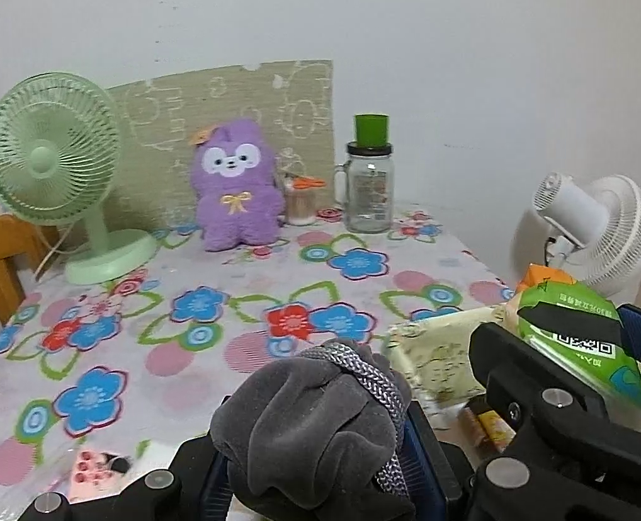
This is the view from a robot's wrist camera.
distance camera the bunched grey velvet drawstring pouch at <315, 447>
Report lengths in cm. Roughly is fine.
8 centimetres
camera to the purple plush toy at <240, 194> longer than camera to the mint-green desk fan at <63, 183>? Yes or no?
yes
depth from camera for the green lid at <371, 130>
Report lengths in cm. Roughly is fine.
56 centimetres
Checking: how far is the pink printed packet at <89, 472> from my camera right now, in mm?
217 millimetres
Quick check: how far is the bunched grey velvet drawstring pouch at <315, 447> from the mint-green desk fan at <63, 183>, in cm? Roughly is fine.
50 centimetres
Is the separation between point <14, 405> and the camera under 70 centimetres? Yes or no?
yes
